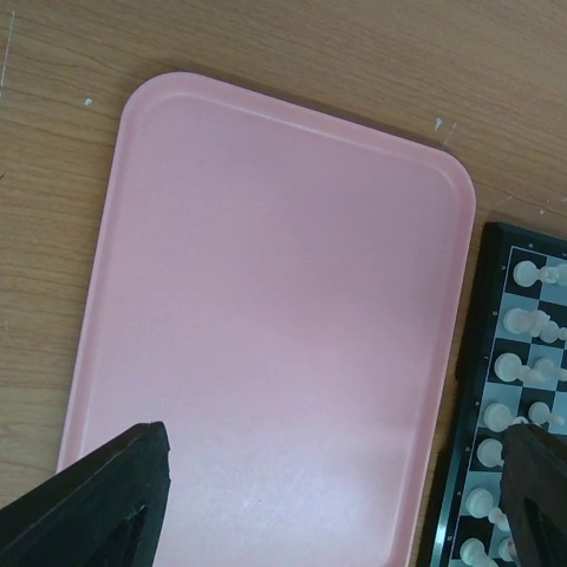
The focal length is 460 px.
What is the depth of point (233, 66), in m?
0.27
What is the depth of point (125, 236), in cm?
24.9
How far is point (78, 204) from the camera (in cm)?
24.3
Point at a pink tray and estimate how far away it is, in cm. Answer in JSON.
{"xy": [279, 319], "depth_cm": 28.1}
